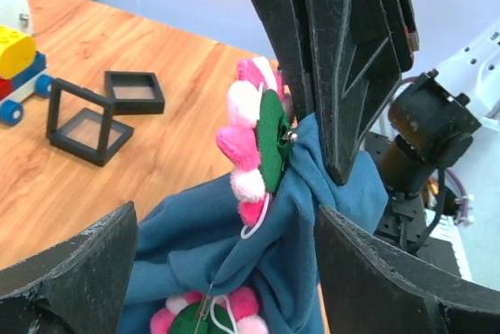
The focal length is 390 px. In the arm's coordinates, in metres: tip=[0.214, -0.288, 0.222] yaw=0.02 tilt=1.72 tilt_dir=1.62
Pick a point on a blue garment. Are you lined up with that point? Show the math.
Blue garment: at (237, 262)
Spot straight below the gripper: (226, 212)
Gap right in the image ≈ 0.007 m
Gap up in the image ≈ -0.013 m
Image right, in the arm's axes = (cos(yaw), sin(yaw)) = (cos(0.02), sin(0.02)) = (1.000, 0.020)
Image up, in the arm's axes = (-sin(yaw), cos(yaw)) = (-0.020, 1.000)
Move = gap right * image right + gap up * image up = 0.007 * (1.000, 0.020) + (-0.013) * (-0.020, 1.000) = (0.007, -0.013) m
New position = tip + move = (0.214, -0.288) + (0.007, -0.013) = (0.221, -0.301) m
Distance to move = sqrt(0.007^2 + (-0.013)^2) = 0.015 m
Lined up (within 0.02 m)? 0.015 < 0.02, so yes
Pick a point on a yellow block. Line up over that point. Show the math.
Yellow block: at (5, 46)
Spot straight below the gripper: (226, 212)
Gap right in the image ≈ -0.215 m
Gap up in the image ≈ 0.285 m
Image right, in the arm's axes = (cos(yaw), sin(yaw)) = (cos(0.02), sin(0.02)) = (1.000, 0.020)
Image up, in the arm's axes = (-sin(yaw), cos(yaw)) = (-0.020, 1.000)
Move = gap right * image right + gap up * image up = -0.215 * (1.000, 0.020) + 0.285 * (-0.020, 1.000) = (-0.221, 0.281) m
New position = tip + move = (0.214, -0.288) + (-0.221, 0.281) = (-0.007, -0.007) m
Distance to move = sqrt((-0.221)^2 + 0.281^2) = 0.357 m
Lined up before the move (within 0.02 m)? 0.357 >= 0.02, so no
